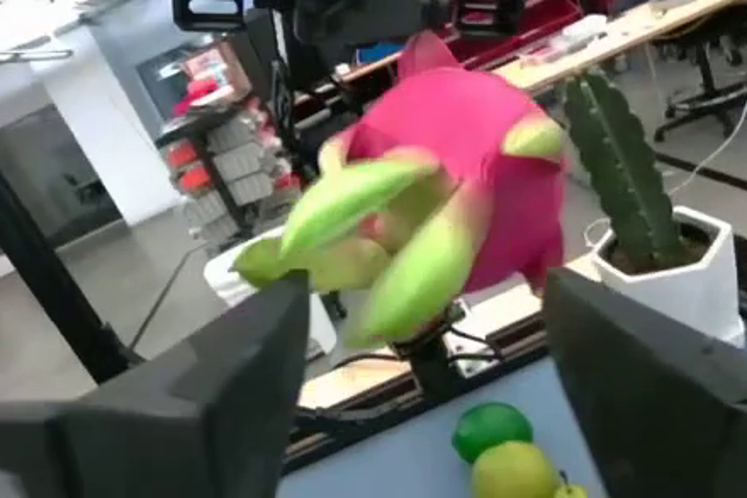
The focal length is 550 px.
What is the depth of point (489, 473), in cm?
51.8
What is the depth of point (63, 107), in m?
5.252
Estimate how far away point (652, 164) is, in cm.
56.7
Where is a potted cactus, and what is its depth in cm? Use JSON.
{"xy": [662, 254], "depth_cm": 58.2}
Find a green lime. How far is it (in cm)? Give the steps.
Position in the image: (493, 424)
Opposite edges: (452, 442), (523, 415)
Size in pixels = sqrt((523 - 452)**2 + (442 - 415)**2) = 76 px
True size ~ 8.3 cm
Depth = focal length * true size / size in pixels = 550 * 8.3 / 76 = 60.1 cm
